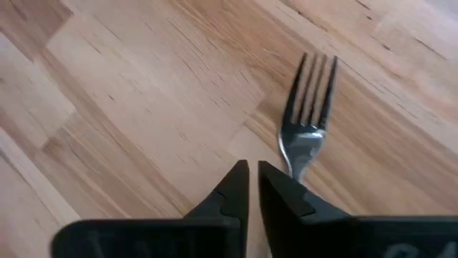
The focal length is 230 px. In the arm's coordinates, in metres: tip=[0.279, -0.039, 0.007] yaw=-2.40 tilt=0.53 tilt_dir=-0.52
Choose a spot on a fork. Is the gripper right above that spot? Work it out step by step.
Fork: at (301, 137)
Spot straight below the gripper: (258, 167)
Offset right in the picture ≈ 0.023 m
Offset up in the picture ≈ 0.017 m
Picture right, in the arm's axes = (cos(yaw), sin(yaw)) = (cos(-2.40), sin(-2.40)) = (-0.737, -0.675)
Picture up, in the arm's axes = (-sin(yaw), cos(yaw)) = (0.675, -0.737)
Move = offset right × picture right + offset up × picture up = 0.023 × (-0.737, -0.675) + 0.017 × (0.675, -0.737) = (-0.005, -0.028) m
New position = tip + move = (0.279, -0.039) + (-0.005, -0.028) = (0.274, -0.067) m
Distance to move = √((-0.005)² + (-0.028)²) = 0.028 m
Lined up (within 0.02 m)? 0.028 ≥ 0.02, so no
